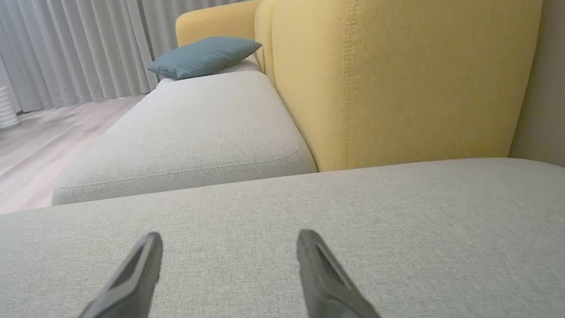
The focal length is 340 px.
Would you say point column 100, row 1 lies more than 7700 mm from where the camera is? No
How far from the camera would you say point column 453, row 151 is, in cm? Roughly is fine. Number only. 62
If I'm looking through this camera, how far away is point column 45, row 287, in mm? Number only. 267
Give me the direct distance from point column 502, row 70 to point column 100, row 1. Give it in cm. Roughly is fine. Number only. 381
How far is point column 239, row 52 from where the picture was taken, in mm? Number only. 1780
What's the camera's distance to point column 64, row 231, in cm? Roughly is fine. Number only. 37
